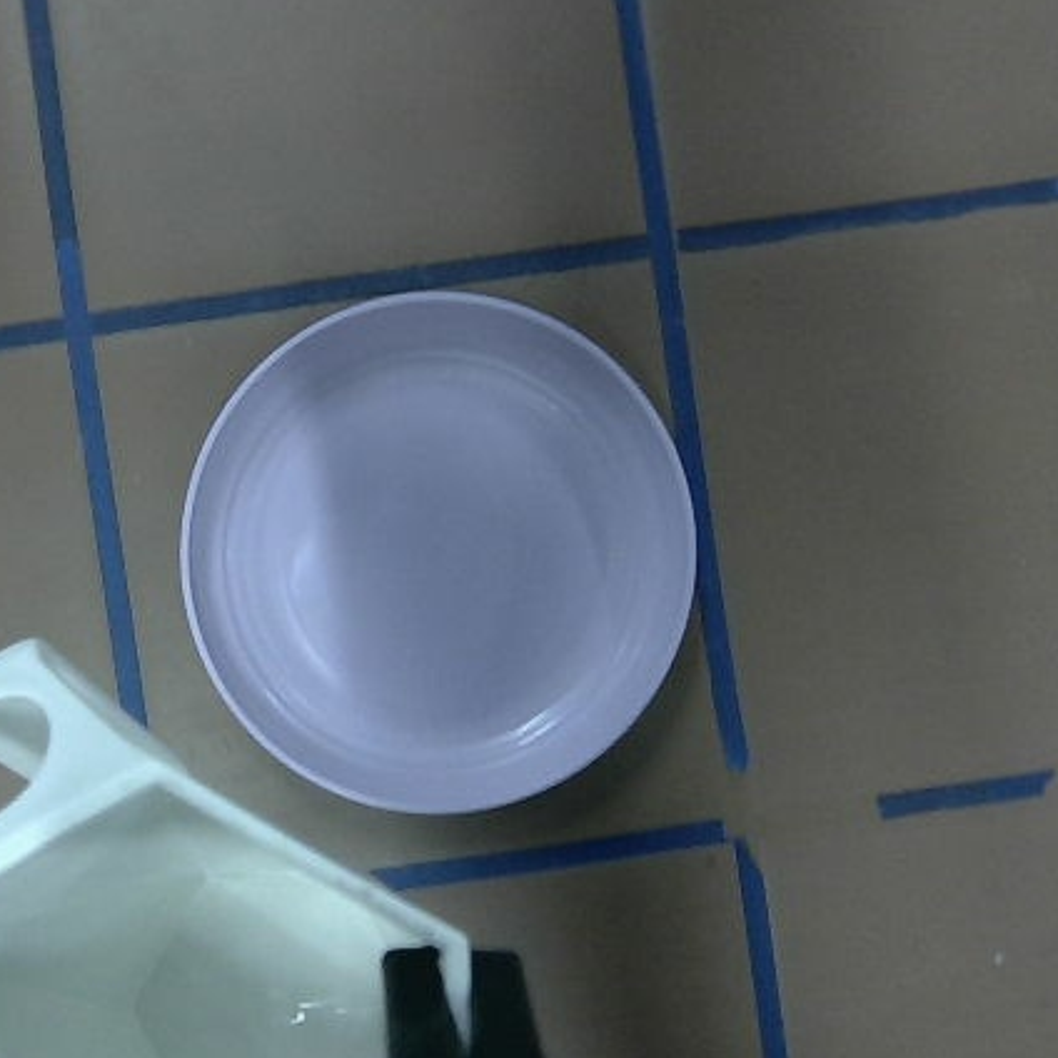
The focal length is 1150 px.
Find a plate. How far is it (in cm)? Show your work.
Position in the image: (430, 550)
Edges: (437, 293), (437, 814)
Apparent size = 814 - 293 = 521 px
Actual size ≈ 20.4 cm
Distance = focal length * actual size / apparent size = 1150 * 20.4 / 521 = 45.0 cm
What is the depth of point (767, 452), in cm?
47.3
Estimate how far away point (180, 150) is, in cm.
46.9
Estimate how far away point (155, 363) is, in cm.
47.0
